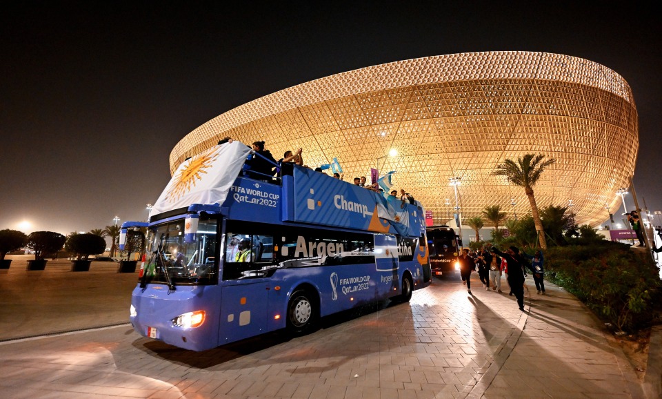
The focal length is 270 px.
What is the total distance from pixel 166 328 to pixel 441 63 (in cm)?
4583

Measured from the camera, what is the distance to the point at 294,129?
1869 inches

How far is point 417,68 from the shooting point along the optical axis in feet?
133

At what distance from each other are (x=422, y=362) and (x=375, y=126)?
4245cm

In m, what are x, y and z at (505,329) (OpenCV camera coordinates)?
(3.66, 2.72, 5.71)

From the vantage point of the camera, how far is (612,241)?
75.9 feet

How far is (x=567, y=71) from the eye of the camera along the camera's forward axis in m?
39.9

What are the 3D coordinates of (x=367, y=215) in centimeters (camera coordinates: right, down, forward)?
(106, 46, 780)

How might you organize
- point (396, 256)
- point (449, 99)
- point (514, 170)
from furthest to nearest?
point (449, 99) > point (514, 170) > point (396, 256)

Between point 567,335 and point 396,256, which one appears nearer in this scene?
point 567,335

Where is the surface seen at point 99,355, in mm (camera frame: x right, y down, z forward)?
(-4013, 2709, 4730)

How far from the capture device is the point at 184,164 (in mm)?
5719

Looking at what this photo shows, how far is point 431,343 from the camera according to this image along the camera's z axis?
16.4ft

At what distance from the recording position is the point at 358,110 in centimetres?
4372

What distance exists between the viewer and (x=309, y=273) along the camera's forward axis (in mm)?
5785

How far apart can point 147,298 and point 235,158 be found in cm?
266

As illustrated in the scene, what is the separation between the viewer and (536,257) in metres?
9.88

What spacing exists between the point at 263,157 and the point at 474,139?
4450 cm

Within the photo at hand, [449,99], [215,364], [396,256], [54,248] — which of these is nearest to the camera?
[215,364]

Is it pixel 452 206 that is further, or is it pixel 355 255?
pixel 452 206

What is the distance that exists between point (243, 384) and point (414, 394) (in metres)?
2.15

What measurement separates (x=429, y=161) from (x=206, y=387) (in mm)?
45330

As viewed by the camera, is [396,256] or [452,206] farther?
[452,206]
